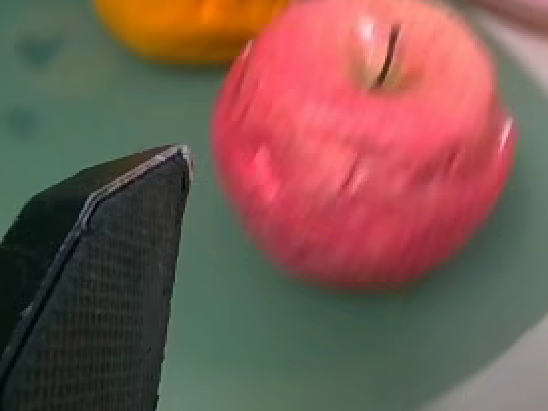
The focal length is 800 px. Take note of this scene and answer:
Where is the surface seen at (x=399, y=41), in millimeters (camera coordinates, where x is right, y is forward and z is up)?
(34, 208, 44)

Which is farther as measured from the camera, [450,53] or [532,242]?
[532,242]

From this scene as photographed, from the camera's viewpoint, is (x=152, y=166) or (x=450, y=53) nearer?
(x=152, y=166)

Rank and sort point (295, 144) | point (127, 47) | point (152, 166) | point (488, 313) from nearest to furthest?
point (152, 166), point (295, 144), point (488, 313), point (127, 47)

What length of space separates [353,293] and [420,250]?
38 mm

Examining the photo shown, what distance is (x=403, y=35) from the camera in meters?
0.210

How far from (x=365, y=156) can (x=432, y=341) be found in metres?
0.072

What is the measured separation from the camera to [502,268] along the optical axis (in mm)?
250

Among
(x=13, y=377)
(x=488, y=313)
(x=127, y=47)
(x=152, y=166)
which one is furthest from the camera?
(x=127, y=47)

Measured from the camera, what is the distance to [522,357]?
0.234 meters

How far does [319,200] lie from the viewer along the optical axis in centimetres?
19.3

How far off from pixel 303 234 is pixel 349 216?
0.013 metres

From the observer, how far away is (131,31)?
258 mm

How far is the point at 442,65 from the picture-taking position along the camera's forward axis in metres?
0.206

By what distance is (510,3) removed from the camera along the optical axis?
31.5 cm

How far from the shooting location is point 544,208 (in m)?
0.267

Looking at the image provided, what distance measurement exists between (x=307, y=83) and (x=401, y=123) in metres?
0.026

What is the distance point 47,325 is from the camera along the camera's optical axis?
6.9 centimetres

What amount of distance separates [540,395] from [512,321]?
0.024m

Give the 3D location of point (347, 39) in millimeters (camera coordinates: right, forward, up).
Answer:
(20, 208, 44)

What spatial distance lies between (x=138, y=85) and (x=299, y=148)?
107 mm

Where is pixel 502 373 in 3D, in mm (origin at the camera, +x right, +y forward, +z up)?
(67, 231, -49)
